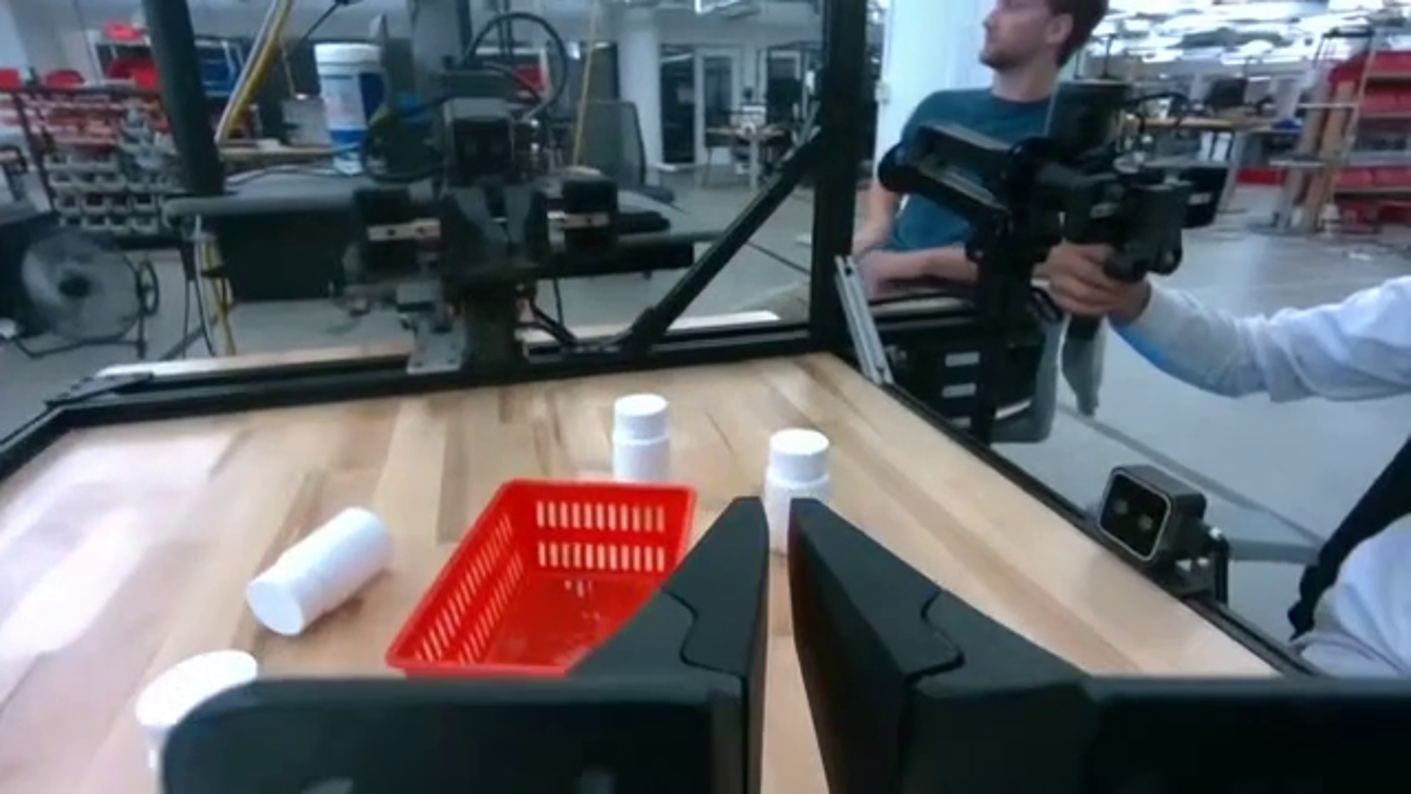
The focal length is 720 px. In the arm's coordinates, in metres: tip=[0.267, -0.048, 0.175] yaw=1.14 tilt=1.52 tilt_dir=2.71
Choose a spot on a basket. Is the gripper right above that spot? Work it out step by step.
Basket: at (552, 578)
Where the gripper would land: below the picture
Error right in the picture ≈ -0.100 m
Error up in the picture ≈ 0.247 m
Picture right, in the arm's axes = (cos(yaw), sin(yaw)) = (cos(1.14), sin(1.14)) = (0.418, 0.909)
Picture up, in the arm's axes = (-sin(yaw), cos(yaw)) = (-0.909, 0.418)
Move = error right × picture right + error up × picture up = -0.100 × (0.418, 0.909) + 0.247 × (-0.909, 0.418) = (-0.266, 0.012) m
New position = tip + move = (0.267, -0.048) + (-0.266, 0.012) = (0.001, -0.036) m
Length of the move = √((-0.266)² + 0.012²) = 0.266 m
Lined up (within 0.02 m)? 0.266 ≥ 0.02, so no
